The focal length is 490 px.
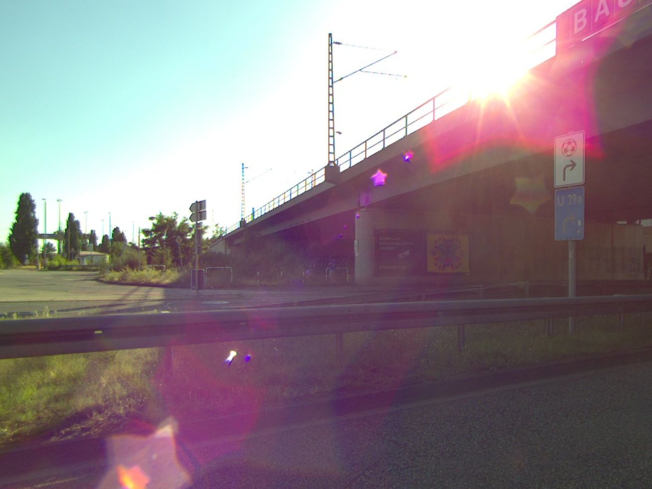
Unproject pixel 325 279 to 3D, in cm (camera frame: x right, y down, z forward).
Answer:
(0, 204, 2943)

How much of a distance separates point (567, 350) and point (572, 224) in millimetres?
35982

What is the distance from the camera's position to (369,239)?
1211 inches

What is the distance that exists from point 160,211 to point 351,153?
110 ft

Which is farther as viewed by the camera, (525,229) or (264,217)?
(264,217)

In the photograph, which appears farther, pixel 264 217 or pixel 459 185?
pixel 264 217

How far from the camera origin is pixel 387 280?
26.9 metres

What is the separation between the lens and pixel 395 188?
2714cm

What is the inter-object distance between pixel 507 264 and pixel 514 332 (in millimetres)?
29460

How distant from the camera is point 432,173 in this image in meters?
23.5

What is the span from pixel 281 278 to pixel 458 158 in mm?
12582

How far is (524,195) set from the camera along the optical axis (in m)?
29.1

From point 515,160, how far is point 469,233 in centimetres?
1593

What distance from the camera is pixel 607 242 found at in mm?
40662

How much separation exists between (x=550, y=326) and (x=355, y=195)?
22940 millimetres

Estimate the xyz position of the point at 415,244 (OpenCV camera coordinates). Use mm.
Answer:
(5864, -4, 32159)

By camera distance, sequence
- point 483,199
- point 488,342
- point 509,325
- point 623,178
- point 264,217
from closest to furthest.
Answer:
point 488,342 < point 509,325 < point 623,178 < point 483,199 < point 264,217

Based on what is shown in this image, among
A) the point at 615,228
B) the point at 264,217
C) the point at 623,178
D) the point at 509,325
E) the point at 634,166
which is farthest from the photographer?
the point at 264,217

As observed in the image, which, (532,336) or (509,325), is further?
(509,325)

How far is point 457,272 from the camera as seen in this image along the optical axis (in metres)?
33.7

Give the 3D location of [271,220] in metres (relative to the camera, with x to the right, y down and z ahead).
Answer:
(-6.99, -2.87, 62.21)

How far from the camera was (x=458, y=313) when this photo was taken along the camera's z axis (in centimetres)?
635

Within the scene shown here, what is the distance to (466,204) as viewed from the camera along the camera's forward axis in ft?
109
